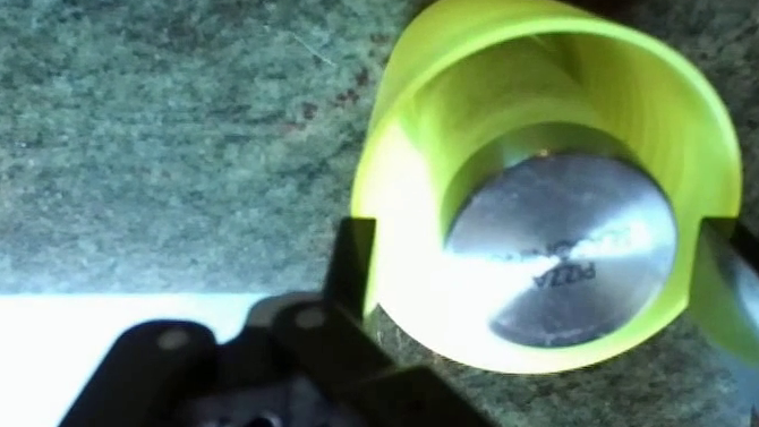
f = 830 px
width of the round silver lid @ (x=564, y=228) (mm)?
~43 mm
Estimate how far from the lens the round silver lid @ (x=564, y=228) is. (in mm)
~153 mm
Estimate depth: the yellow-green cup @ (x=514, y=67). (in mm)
~187 mm
